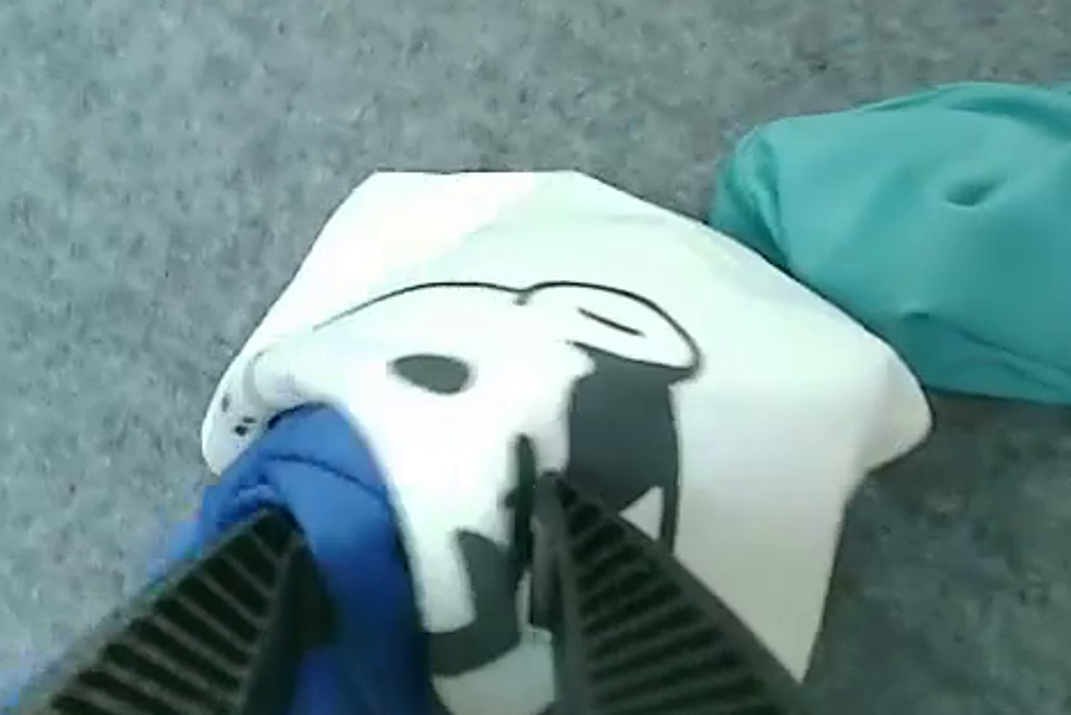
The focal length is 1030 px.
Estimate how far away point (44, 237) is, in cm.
27.6
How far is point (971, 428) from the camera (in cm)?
26.1
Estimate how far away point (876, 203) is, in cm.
23.2
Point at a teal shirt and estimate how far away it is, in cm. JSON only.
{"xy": [975, 247], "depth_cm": 21.6}
